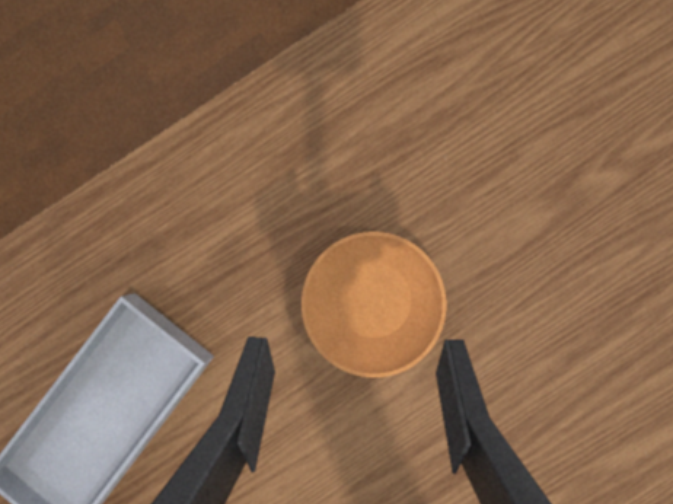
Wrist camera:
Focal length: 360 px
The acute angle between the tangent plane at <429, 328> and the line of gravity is 40 degrees.
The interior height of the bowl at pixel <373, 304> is 2.4 centimetres.
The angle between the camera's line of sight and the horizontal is 84 degrees.
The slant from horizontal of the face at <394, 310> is 0 degrees.
